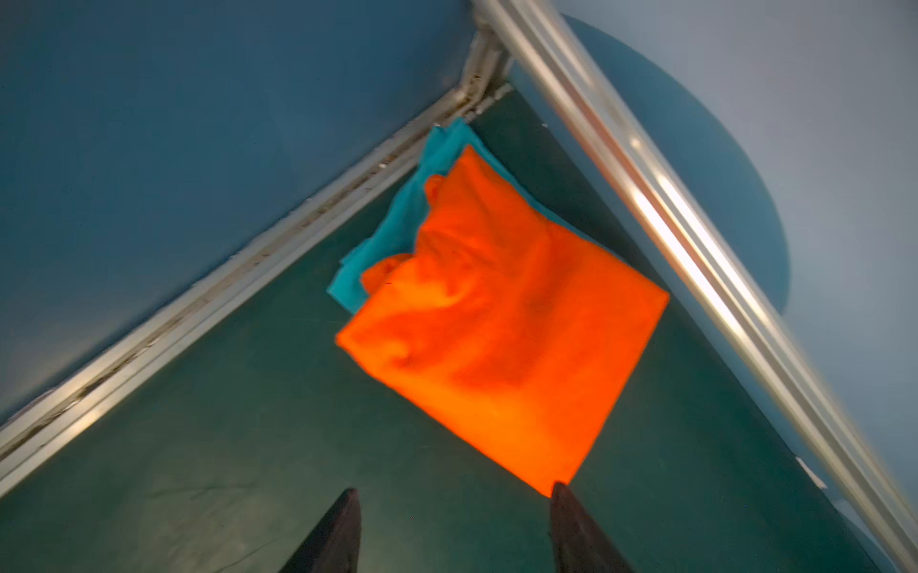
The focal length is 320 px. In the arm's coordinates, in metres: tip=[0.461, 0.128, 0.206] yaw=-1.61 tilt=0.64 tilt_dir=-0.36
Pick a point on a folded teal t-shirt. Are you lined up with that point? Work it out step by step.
Folded teal t-shirt: pixel (397, 223)
Going straight down, the gripper lands at: (398, 394)
Offset right in the picture ~ -0.006 m
Offset up in the picture ~ 0.137 m
Picture right, in the arm's axes = (cos(yaw), sin(yaw)) = (cos(-1.61), sin(-1.61)) = (-0.039, -0.999)
Picture up, in the arm's axes = (-sin(yaw), cos(yaw)) = (0.999, -0.039)
Move = offset right * picture right + offset up * picture up = -0.006 * (-0.039, -0.999) + 0.137 * (0.999, -0.039) = (0.137, 0.001) m
New position = tip + move = (0.461, 0.128) + (0.137, 0.001) = (0.598, 0.129) m
Length of the move = sqrt(0.137**2 + 0.001**2) = 0.137 m
Lined up (within 0.02 m)? 0.137 >= 0.02, so no
